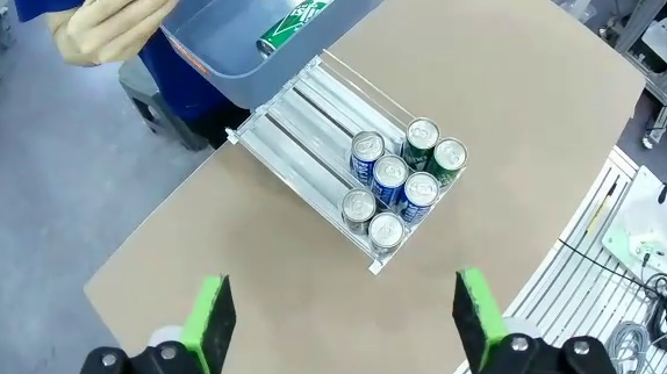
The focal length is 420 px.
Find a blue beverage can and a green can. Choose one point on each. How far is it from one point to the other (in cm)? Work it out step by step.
Blue beverage can: at (391, 168), depth ~ 61.1 cm
Green can: at (447, 163), depth ~ 61.3 cm
Gap across the image ~ 8.7 cm
Depth gap = 61.3 - 61.1 = 0.2 cm
Total distance = sqrt(gap across the image**2 + depth gap**2) = sqrt(8.7**2 + 0.2**2) = 8.7 cm
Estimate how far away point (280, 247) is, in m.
0.72
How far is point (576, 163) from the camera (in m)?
0.75
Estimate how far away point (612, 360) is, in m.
0.70
